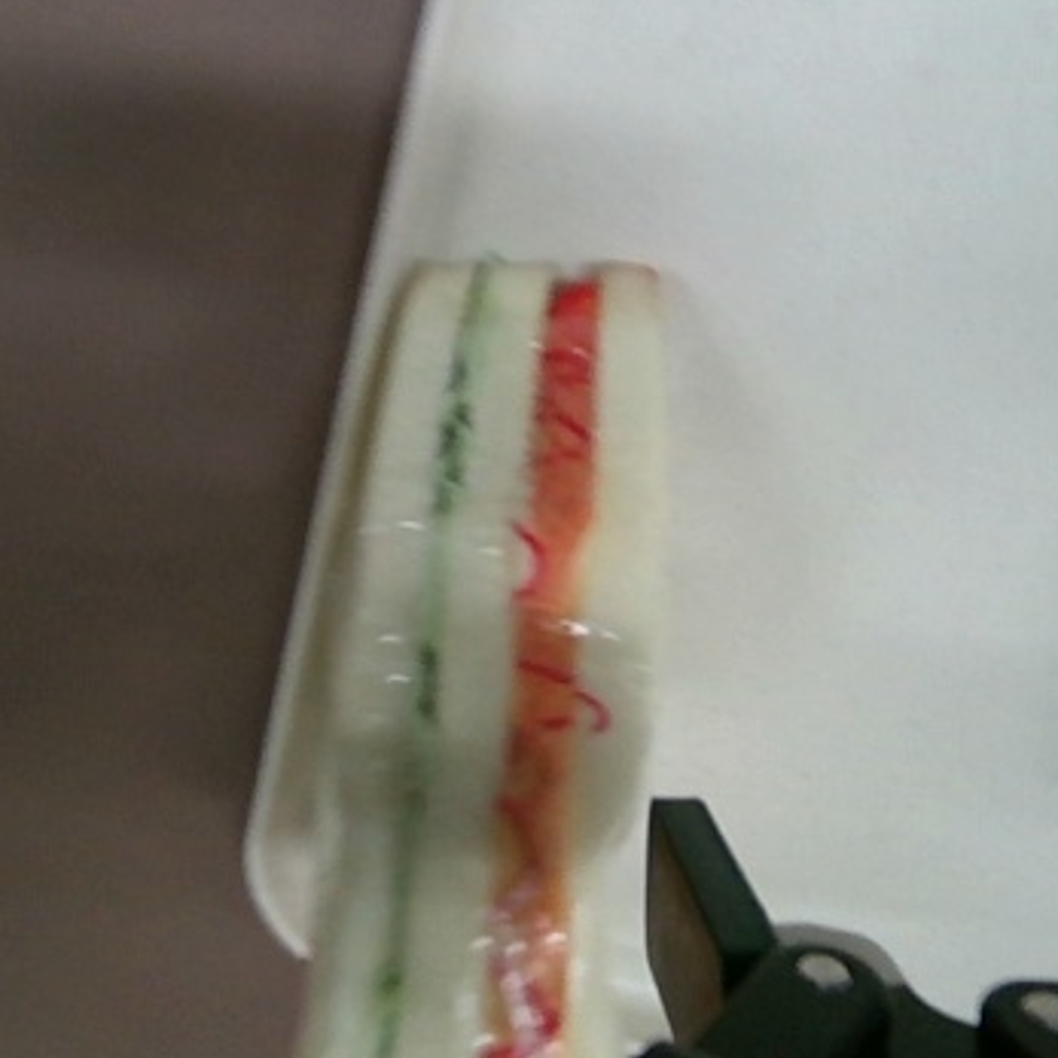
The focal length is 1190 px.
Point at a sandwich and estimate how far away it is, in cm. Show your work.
Location: (492, 684)
Opposite edges: (325, 663), (650, 683)
Apparent size = √((650 - 325)² + (683 - 663)²) = 326 px
Real size ≈ 4.9 cm
Depth = focal length · real size / apparent size = 1190 · 4.9 / 326 = 17.9 cm
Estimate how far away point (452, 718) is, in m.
0.169
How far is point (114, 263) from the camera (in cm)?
24.1
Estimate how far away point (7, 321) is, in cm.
24.6
